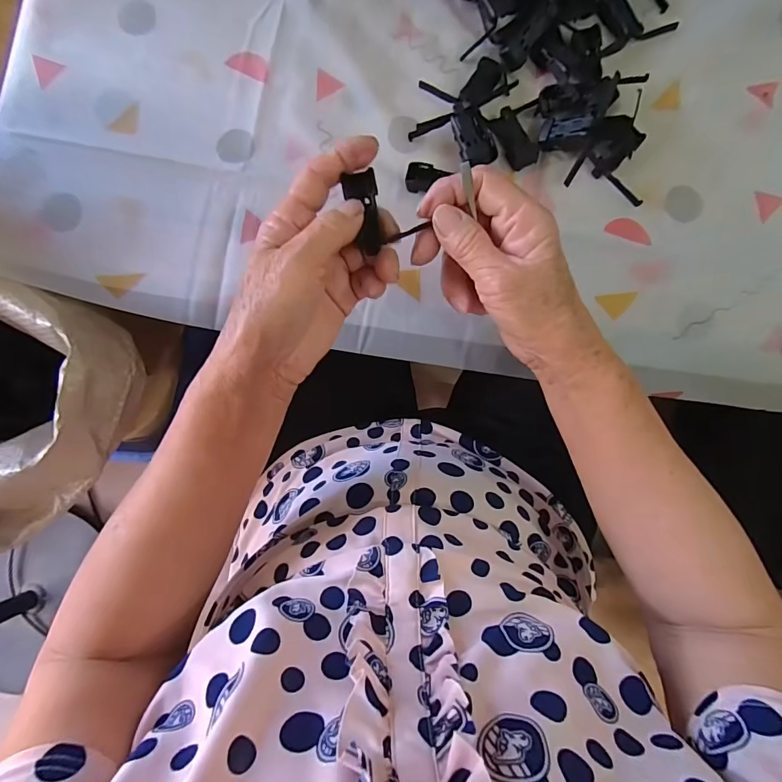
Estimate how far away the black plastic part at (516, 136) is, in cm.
35.5
